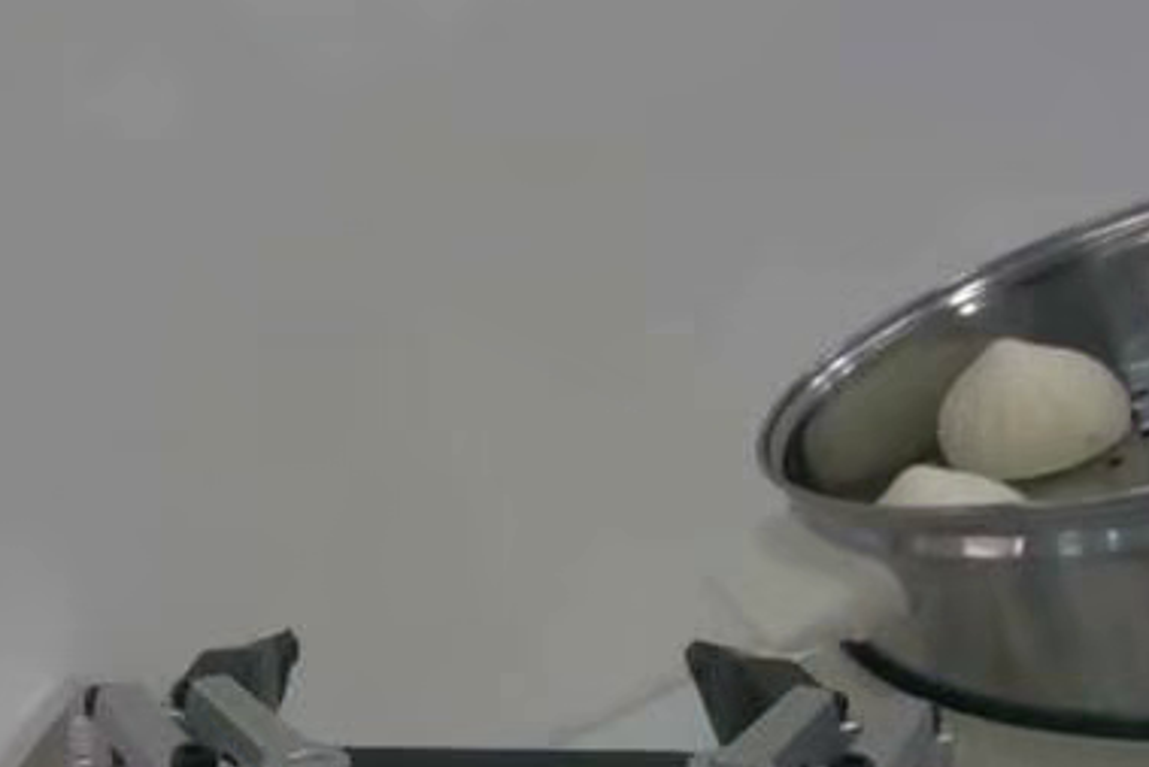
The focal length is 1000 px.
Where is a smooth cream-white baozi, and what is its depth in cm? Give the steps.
Pixel: (1035, 410)
Endpoints: (1024, 477), (1047, 346)
Apparent span = √((1047 − 1024)² + (477 − 346)²) = 133 px
Physical span ≈ 6.0 cm
Distance = focal length × physical span ÷ apparent span = 1000 × 6.0 ÷ 133 = 45.1 cm
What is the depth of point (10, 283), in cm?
64.6
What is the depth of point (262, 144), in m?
0.637
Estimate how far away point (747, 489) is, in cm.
69.0
